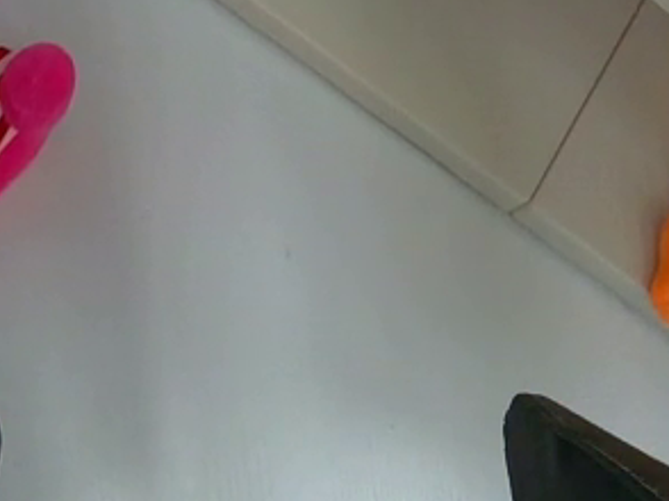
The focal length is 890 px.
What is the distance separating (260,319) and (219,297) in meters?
0.03

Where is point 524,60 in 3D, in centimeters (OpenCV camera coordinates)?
(11.5, -11.5, 56.5)

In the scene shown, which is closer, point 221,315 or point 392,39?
point 221,315

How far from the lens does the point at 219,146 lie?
516mm

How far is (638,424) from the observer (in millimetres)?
568

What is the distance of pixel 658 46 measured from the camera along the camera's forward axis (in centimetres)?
59.9

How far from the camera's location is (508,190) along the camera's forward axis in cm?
54.7

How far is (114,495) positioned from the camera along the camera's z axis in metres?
0.46

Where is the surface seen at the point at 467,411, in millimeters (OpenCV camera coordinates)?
(78, 96, 536)

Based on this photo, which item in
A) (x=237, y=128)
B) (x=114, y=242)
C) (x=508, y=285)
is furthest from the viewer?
(x=508, y=285)

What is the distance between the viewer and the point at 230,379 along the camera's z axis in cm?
49.4

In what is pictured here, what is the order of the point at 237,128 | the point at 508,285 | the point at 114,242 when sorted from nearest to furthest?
the point at 114,242, the point at 237,128, the point at 508,285

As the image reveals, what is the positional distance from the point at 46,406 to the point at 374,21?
0.952ft

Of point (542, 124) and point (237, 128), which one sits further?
point (542, 124)

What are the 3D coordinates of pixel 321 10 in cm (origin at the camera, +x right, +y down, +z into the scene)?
(-0.8, -13.9, 52.8)

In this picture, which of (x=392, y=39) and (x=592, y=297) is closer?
(x=392, y=39)

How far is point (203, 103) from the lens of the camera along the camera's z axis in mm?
518

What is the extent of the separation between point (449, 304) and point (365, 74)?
5.71 inches

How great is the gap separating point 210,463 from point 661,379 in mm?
295

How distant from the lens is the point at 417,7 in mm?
549

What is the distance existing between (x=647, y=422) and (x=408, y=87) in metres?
0.26

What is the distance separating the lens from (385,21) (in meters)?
0.54

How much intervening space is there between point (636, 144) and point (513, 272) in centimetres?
11.2
